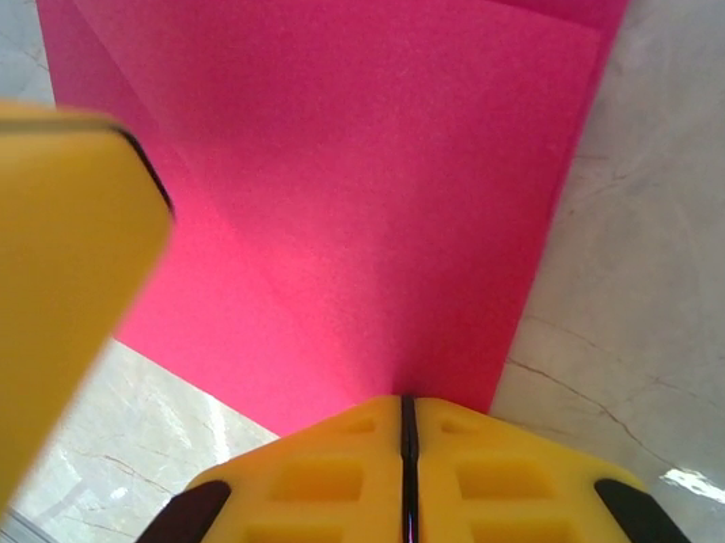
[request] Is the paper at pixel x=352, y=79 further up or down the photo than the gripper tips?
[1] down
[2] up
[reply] 2
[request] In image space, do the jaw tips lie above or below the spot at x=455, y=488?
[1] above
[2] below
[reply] 1
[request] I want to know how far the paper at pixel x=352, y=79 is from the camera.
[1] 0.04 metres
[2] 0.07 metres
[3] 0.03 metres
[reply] 2
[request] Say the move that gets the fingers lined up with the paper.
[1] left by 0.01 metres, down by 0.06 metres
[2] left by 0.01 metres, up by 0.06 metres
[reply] 2
